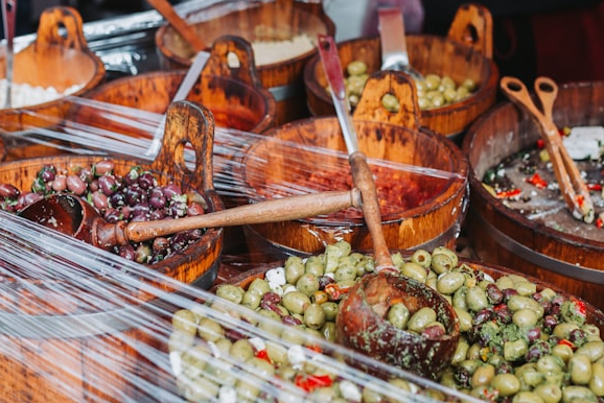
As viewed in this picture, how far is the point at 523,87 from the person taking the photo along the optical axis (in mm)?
2516

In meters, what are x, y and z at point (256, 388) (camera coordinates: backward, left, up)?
(-1.42, 0.08, -0.32)

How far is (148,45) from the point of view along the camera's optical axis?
322 cm

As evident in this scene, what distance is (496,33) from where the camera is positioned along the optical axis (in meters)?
3.41

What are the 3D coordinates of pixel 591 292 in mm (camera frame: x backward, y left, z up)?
(-1944, -692, -218)

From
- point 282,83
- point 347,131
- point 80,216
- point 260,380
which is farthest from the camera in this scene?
point 282,83

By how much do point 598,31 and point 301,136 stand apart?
71.5 inches

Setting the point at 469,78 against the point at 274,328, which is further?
the point at 469,78

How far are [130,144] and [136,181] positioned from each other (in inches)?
15.5

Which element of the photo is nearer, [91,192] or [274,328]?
[274,328]

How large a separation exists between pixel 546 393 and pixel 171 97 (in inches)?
62.0

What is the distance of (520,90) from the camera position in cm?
251

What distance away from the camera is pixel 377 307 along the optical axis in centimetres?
155

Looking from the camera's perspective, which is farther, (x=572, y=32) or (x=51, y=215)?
(x=572, y=32)

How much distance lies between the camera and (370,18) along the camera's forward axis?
474cm

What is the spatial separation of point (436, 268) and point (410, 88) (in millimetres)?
653

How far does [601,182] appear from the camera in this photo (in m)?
2.40

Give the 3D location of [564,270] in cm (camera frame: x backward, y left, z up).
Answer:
(-194, -62, -17)

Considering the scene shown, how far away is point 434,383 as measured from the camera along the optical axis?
56.6 inches

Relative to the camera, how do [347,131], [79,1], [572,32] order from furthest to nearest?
[79,1] > [572,32] > [347,131]

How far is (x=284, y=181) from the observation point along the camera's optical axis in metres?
2.19

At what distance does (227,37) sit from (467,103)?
76 cm

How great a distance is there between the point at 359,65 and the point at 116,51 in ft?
3.19
